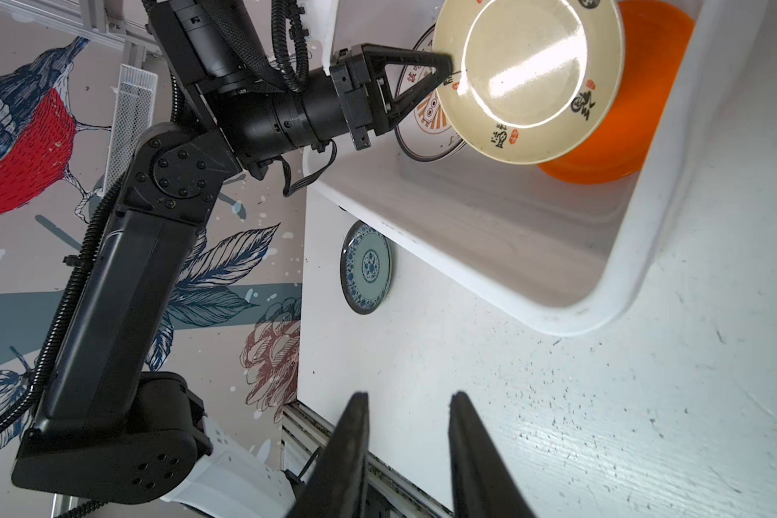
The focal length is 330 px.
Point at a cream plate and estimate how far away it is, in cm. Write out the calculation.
Pixel: (529, 25)
Opposite edges: (453, 58), (623, 45)
Size in the image = √((623 − 453)² + (58 − 45)²) = 170 px
True size ≈ 13.1 cm
Distance = focal length × true size / size in the image = 330 × 13.1 / 170 = 25.4 cm
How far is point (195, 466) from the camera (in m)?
0.311
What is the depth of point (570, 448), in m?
0.305
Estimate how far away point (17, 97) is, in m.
0.562
